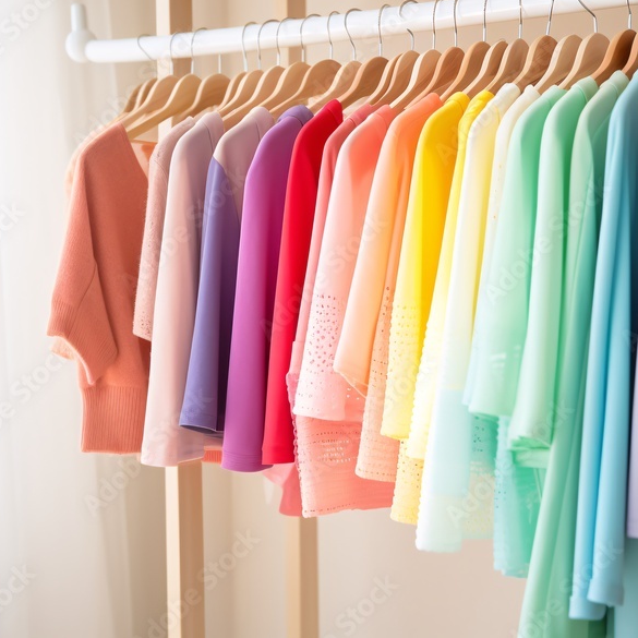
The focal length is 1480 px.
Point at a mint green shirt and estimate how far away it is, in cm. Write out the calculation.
Location: (548, 284)
Edges: (528, 464), (580, 81)
Size in the image = sqrt((580 - 528)^2 + (464 - 81)^2) = 387 px
True size ≈ 47.7 cm
Distance = focal length * true size / size in the image = 1480 * 47.7 / 387 = 182.4 cm
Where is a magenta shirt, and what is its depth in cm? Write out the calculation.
Location: (259, 291)
Edges: (236, 468), (288, 111)
Size in the image = sqrt((288 - 236)^2 + (468 - 111)^2) = 361 px
True size ≈ 50.5 cm
Distance = focal length * true size / size in the image = 1480 * 50.5 / 361 = 207.0 cm
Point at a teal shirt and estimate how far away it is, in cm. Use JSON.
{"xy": [613, 359], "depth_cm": 177.2}
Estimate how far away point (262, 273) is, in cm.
207.0
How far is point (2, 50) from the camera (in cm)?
259.2
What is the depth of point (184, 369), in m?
2.133
